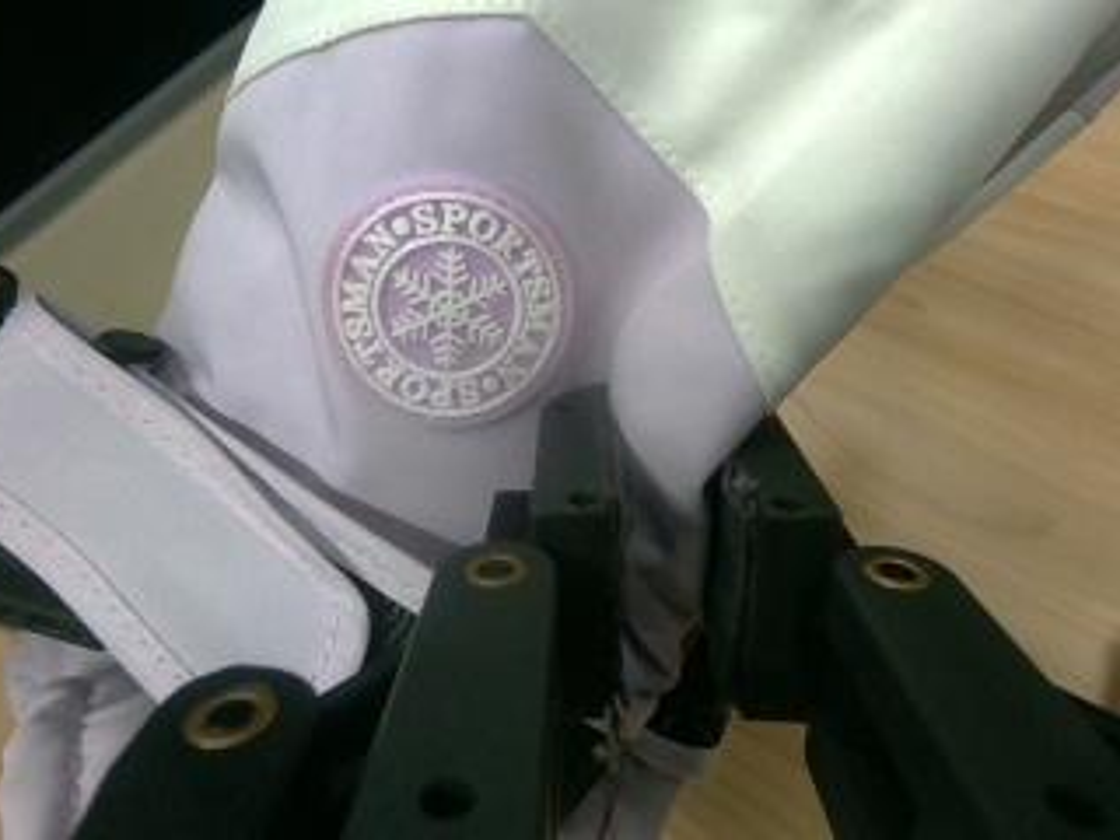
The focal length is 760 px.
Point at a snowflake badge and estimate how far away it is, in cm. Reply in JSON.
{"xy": [446, 295], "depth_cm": 9.2}
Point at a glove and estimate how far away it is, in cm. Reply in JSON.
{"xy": [554, 197], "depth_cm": 9.0}
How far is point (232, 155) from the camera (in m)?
0.096
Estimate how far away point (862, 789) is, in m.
0.068
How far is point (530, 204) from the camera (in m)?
0.090
